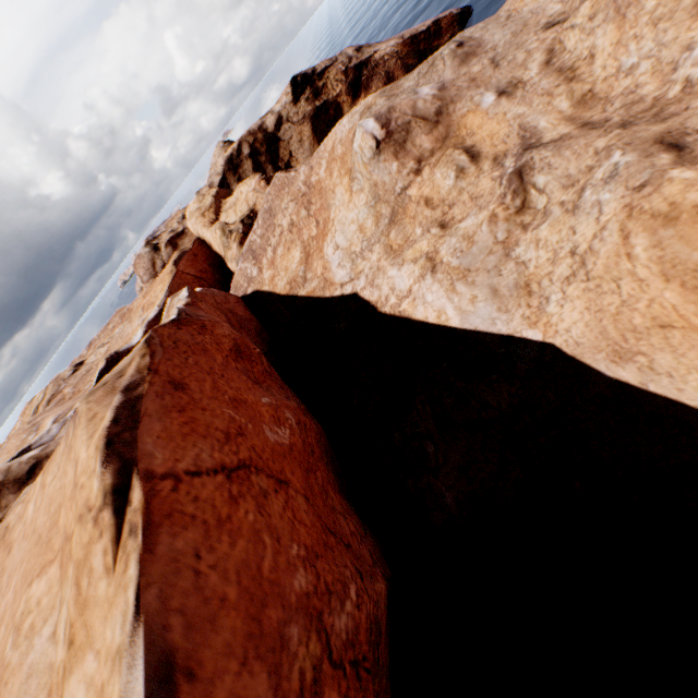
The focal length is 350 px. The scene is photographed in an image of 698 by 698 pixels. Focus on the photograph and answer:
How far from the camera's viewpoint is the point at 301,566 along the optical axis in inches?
228

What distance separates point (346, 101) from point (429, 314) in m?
40.0

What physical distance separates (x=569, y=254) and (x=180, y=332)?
1107 cm

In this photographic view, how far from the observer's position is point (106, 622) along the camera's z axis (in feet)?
13.4

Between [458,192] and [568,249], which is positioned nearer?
[568,249]

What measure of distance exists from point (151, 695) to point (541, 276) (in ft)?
38.8

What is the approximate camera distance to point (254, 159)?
145 ft

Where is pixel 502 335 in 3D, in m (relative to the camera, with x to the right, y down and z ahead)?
(4.89, -0.43, 11.13)

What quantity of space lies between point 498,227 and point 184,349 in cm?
1078

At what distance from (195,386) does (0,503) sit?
1728cm

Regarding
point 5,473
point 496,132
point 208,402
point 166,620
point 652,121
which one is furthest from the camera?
point 5,473

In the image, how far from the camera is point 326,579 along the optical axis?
611 cm

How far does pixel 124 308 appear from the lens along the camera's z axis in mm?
60125

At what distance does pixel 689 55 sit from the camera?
9531 millimetres

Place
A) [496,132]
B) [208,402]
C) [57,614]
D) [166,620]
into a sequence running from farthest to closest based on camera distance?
[496,132] → [208,402] → [57,614] → [166,620]

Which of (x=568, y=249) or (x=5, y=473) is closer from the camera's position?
(x=568, y=249)

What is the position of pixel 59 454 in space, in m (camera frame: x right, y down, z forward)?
(-6.12, 2.22, 7.38)

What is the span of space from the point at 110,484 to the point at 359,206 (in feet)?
54.0

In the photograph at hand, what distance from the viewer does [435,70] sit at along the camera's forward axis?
53.6 feet

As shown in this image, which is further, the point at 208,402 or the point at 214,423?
the point at 208,402

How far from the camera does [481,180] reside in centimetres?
1333

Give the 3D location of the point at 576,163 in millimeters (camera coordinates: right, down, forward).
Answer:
(6908, -5649, 10602)

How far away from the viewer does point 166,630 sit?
144 inches
